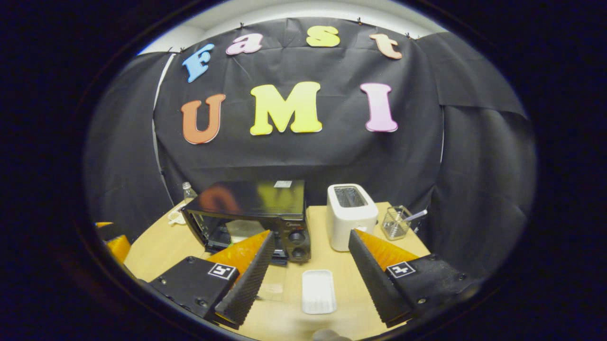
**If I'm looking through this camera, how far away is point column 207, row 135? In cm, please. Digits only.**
69.6

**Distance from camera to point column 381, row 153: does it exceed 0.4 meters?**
Yes.

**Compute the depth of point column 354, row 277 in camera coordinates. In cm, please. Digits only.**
30.4

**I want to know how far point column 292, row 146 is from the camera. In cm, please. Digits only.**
70.6

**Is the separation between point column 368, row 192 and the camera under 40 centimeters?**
No.

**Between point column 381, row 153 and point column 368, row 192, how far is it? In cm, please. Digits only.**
23.5

